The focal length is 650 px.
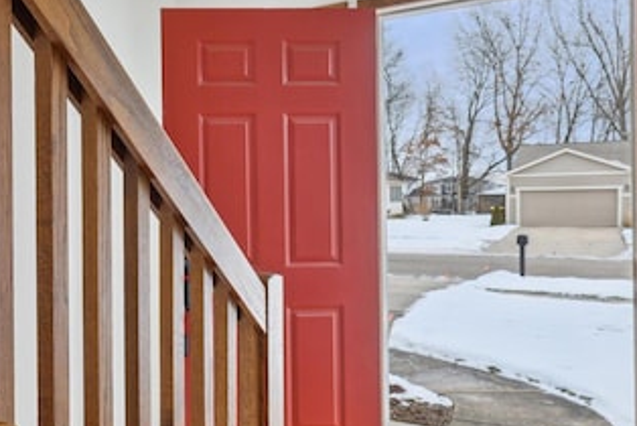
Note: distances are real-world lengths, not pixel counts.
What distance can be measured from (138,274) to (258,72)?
1768 millimetres

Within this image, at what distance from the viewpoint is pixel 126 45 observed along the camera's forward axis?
2878 millimetres

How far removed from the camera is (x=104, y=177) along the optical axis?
1066 millimetres

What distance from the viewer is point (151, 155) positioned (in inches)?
45.4

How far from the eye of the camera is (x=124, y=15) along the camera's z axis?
2.85m

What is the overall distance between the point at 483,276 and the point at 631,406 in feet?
2.28

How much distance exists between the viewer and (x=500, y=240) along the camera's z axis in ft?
9.55

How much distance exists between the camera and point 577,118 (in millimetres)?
2743

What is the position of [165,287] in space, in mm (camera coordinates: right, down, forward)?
(-305, 147, 1259)

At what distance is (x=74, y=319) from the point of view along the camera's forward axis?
250cm

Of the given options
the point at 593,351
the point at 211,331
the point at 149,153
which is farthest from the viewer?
the point at 593,351

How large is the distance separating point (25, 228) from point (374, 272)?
1467mm

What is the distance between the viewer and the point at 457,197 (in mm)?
2958

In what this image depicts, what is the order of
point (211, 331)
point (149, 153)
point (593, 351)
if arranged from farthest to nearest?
point (593, 351)
point (211, 331)
point (149, 153)

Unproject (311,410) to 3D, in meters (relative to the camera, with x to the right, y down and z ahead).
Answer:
(-0.04, 0.85, 2.84)

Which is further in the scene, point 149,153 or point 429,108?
point 429,108

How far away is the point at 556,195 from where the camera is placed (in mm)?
2794

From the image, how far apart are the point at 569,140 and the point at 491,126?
0.29 m

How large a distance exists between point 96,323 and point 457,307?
220cm

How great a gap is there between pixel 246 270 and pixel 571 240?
1666 mm

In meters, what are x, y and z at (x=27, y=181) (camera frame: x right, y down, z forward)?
(-1.07, -0.12, 2.25)

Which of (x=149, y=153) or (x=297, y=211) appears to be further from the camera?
(x=297, y=211)

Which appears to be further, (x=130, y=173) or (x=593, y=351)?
(x=593, y=351)
